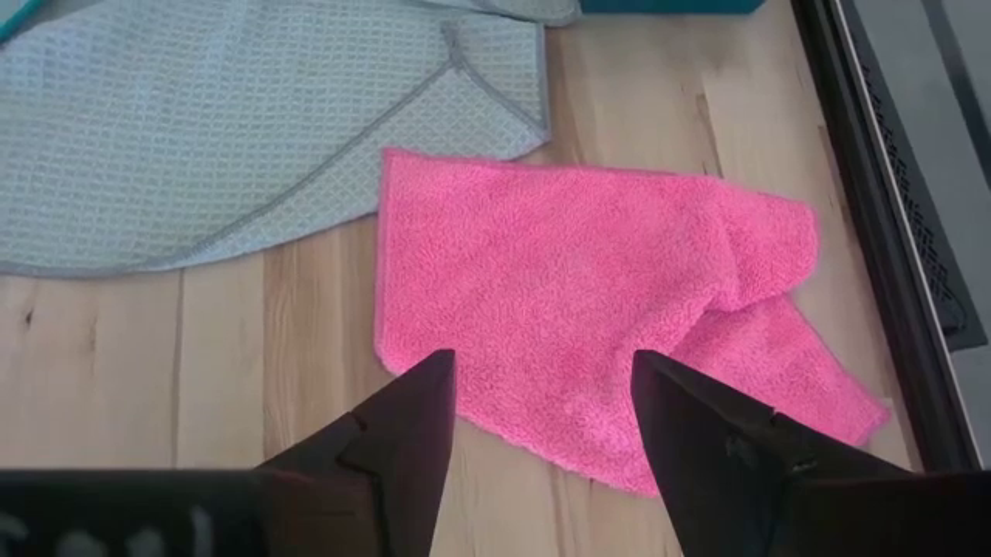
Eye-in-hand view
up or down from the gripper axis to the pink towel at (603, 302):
down
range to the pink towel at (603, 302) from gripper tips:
0.209 m
